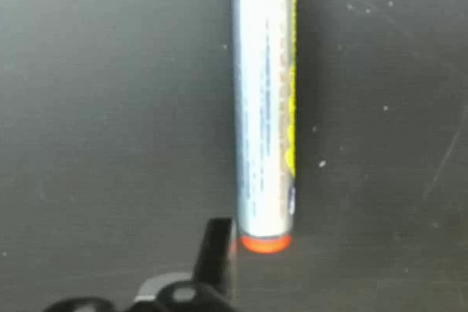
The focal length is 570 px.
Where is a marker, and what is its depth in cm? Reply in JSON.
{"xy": [264, 106], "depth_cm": 16.9}
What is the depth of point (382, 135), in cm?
19.1
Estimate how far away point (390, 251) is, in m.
0.211
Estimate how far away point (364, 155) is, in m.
0.194
